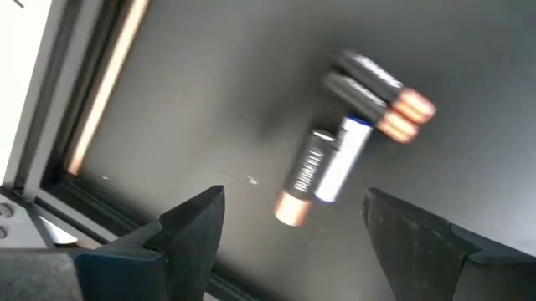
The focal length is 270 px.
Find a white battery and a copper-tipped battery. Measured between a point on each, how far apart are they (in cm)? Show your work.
White battery: pixel (354, 132), depth ≈ 11.8 cm
Copper-tipped battery: pixel (293, 206), depth ≈ 13.1 cm
Gap across the image ≈ 4.3 cm
Depth gap = 13.1 - 11.8 = 1.3 cm
Straight-line distance = √(gap across the image² + depth gap²) = √(4.3² + 1.3²) = 4.5 cm
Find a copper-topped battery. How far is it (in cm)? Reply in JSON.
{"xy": [369, 105], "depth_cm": 11.1}
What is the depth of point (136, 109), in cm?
13.7
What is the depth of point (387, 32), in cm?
10.6
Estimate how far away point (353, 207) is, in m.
0.138
